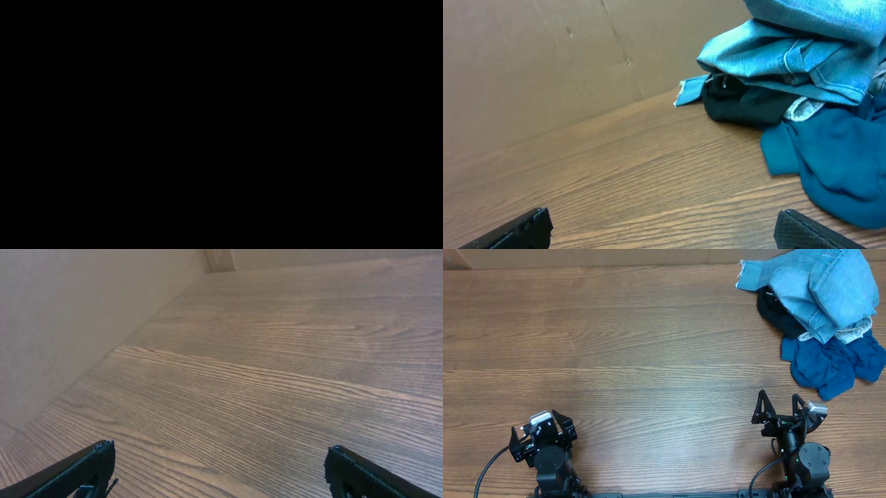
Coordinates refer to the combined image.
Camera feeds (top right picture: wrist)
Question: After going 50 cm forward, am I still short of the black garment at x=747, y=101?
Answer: no

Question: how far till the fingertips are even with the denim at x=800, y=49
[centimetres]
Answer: 23.0

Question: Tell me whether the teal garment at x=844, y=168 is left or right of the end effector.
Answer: right

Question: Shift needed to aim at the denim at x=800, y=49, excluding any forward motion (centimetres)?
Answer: right: 16.1, then up: 4.4

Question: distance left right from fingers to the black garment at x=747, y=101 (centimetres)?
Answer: right: 12.2

